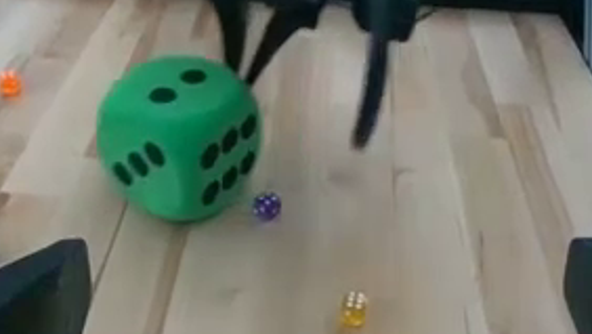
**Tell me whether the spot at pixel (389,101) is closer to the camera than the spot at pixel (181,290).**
no

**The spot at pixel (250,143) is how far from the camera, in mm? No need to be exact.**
Somewhere near 425 mm.

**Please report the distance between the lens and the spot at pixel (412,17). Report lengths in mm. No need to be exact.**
It's 395 mm away.

